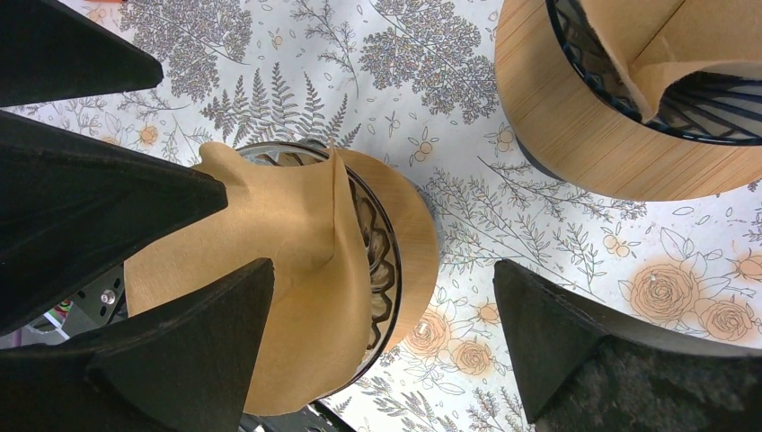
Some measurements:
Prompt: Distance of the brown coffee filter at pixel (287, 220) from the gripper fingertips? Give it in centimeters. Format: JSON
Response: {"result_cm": 4.2}

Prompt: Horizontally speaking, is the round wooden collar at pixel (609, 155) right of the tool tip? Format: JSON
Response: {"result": true}

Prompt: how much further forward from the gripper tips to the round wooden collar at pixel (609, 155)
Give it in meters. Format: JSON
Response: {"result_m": 0.030}

